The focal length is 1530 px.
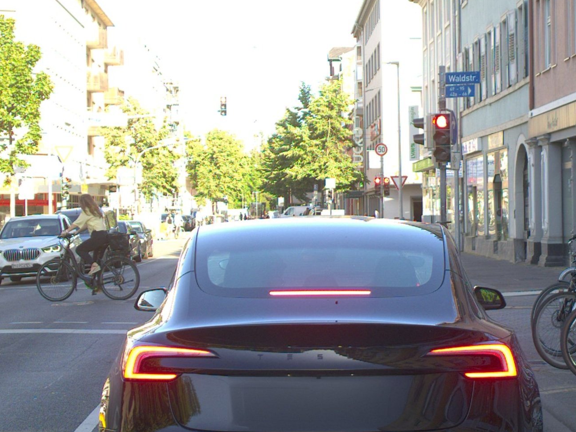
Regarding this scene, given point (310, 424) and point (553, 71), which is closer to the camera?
point (310, 424)

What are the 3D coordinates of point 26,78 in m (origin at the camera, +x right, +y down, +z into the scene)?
(-8.94, -4.66, 52.37)

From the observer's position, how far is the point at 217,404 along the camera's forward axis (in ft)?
18.6

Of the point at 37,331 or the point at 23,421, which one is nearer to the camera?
the point at 23,421

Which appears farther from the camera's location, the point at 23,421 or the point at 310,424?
the point at 23,421

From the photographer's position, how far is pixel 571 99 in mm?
35426

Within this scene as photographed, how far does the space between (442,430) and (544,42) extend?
3527 cm

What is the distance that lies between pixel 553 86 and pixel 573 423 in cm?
2866

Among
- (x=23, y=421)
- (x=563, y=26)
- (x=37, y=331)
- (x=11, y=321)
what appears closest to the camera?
(x=23, y=421)

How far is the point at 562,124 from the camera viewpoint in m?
36.7

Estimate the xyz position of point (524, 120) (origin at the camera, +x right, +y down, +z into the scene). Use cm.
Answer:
(668, -267, 4296)

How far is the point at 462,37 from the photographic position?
5879 cm

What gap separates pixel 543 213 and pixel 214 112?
2763 cm

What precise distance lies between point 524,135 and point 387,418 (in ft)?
126

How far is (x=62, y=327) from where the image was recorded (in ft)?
64.3

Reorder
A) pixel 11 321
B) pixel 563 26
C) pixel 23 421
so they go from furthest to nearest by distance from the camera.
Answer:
1. pixel 563 26
2. pixel 11 321
3. pixel 23 421

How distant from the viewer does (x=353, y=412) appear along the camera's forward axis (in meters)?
5.72

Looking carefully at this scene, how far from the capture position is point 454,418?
564cm

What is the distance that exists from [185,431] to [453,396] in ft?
3.39

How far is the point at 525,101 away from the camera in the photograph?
43251mm

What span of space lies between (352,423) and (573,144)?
32190 millimetres

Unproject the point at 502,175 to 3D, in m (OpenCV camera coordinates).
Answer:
(6.83, -1.29, 48.62)

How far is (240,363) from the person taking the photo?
584 cm
